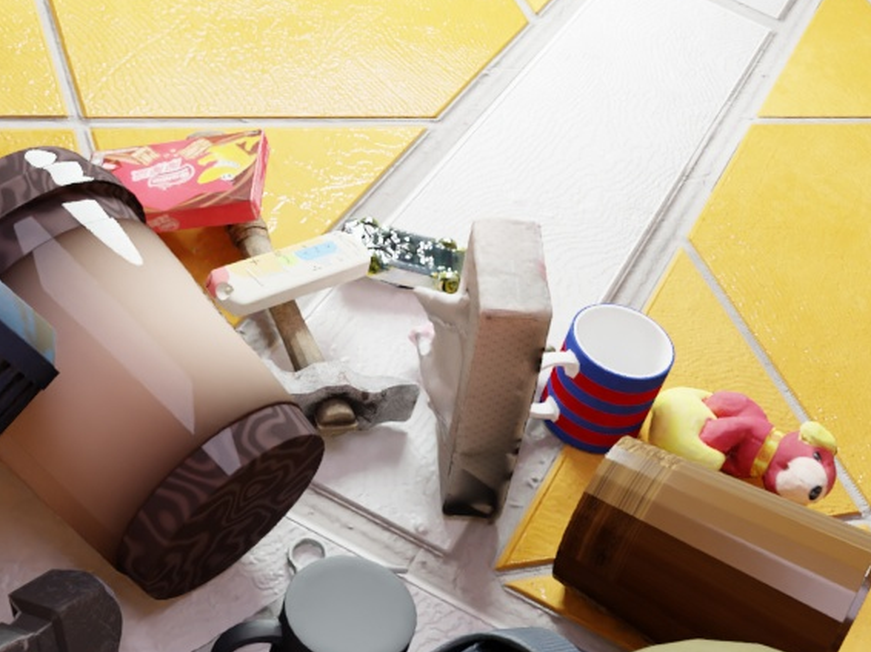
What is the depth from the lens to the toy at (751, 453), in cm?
98.9
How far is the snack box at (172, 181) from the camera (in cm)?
101.6
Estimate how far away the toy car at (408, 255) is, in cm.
105.2
